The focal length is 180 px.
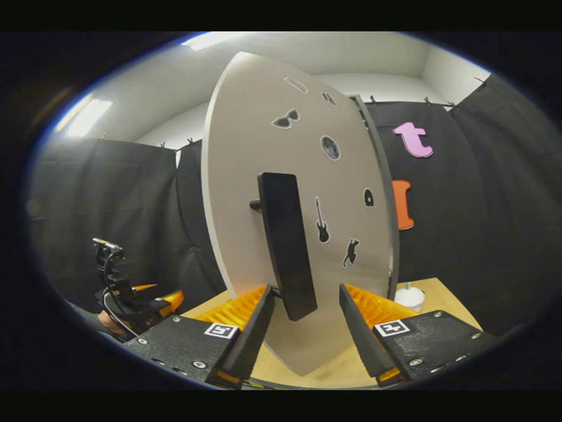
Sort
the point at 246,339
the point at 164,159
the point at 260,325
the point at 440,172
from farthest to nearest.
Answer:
the point at 164,159, the point at 440,172, the point at 260,325, the point at 246,339

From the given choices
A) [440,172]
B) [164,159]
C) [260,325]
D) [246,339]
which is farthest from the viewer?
[164,159]

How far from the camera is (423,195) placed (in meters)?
0.670

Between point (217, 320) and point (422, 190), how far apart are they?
975 millimetres

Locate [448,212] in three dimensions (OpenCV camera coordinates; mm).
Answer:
(885, -21, 606)

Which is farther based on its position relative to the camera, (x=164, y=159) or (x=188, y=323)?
(x=164, y=159)

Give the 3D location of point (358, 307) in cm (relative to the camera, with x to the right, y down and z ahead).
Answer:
(5.1, 7.3, 9.3)

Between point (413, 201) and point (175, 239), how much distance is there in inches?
54.14

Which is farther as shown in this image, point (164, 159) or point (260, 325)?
point (164, 159)

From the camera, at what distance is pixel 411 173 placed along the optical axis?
2.270ft

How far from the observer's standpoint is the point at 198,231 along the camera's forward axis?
0.968 metres

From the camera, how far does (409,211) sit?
2.342 feet

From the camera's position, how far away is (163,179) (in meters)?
0.884

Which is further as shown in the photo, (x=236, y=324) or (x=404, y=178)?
(x=404, y=178)

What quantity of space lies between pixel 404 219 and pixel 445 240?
0.328 m

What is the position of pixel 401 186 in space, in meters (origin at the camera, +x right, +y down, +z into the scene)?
(0.584, -0.155, 0.712)

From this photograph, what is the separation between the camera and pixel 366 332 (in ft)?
0.199

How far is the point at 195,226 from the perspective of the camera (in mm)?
962

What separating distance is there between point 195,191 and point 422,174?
49.15 inches

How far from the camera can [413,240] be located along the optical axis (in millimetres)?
711

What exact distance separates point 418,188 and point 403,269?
502 millimetres

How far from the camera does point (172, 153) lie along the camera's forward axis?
86.1 cm

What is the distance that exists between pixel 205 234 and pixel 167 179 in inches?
18.30
